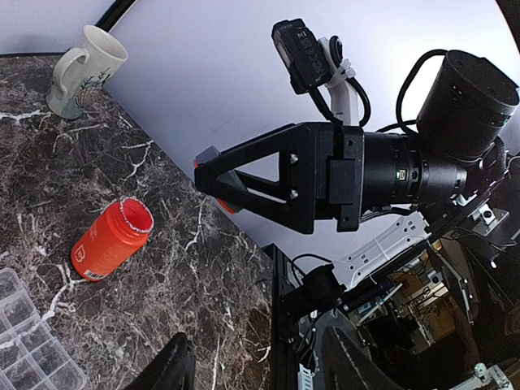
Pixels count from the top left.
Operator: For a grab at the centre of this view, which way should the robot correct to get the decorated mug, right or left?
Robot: Left
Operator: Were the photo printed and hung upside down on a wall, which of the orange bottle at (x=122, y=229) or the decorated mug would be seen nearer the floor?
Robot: The decorated mug
